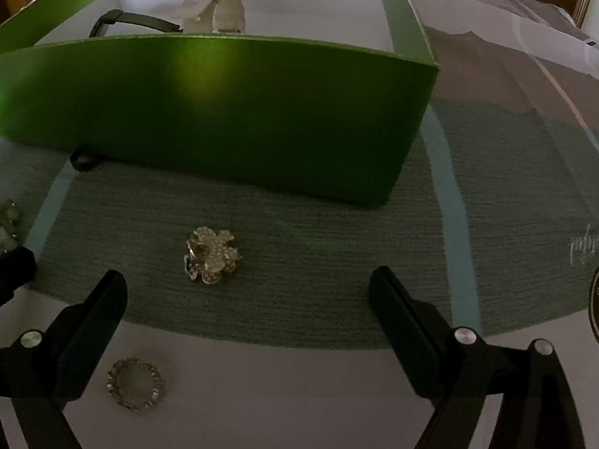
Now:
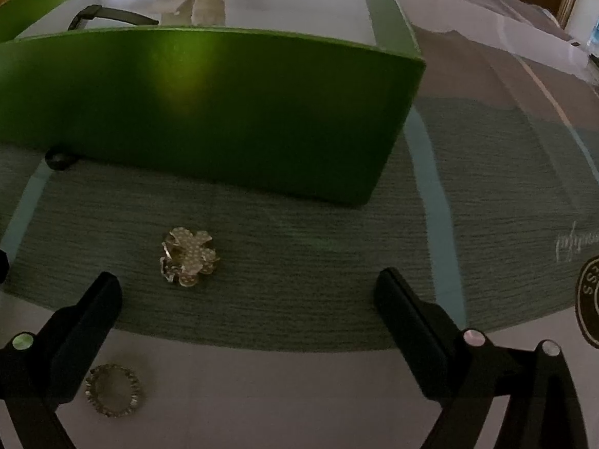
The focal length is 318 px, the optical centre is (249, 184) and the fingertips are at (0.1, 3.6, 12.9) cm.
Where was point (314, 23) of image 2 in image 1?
[332, 27]
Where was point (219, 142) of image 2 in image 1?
[243, 144]
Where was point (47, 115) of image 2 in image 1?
[74, 117]
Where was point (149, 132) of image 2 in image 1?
[174, 134]
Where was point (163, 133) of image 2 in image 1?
[188, 135]
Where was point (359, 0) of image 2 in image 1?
[377, 3]
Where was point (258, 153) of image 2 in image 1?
[281, 154]
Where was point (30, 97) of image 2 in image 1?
[56, 100]
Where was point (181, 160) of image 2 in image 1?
[205, 162]
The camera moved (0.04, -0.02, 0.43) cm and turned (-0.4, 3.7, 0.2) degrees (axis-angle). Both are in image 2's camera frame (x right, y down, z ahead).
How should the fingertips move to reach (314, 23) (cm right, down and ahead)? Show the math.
In image 1: (332, 27)
Lens distortion: too large to triangulate
Depth by eye ≈ 21.8 cm
Right of the camera ≈ 5.0 cm
Down from the camera ≈ -12.3 cm
Offset = (right, down, depth) - fingertips = (5.0, -12.3, 21.8) - (0.1, 3.6, 12.9) = (4.9, -15.9, 8.9) cm
Would closing now pinch that exact spot? no
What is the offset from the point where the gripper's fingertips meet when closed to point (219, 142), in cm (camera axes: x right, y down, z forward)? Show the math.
In image 1: (243, 144)
Lens distortion: small
With the camera's turn undone = (243, 144) rotated by (0.4, -3.7, -0.2) degrees = (222, 142)
Shift in x = 222 - 219 = 3 px, too small to triangulate
Depth by eye ≈ 12.1 cm
Right of the camera = (x - centre x) · depth / focal length = (219 - 249) · 12.1 / 318 = -1.1 cm
Down from the camera = (y - centre y) · depth / focal length = (142 - 184) · 12.1 / 318 = -1.6 cm
Offset = (right, down, depth) - fingertips = (-1.1, -1.6, 12.1) - (0.1, 3.6, 12.9) = (-1.2, -5.2, -0.8) cm
Would closing now pinch that exact spot? no
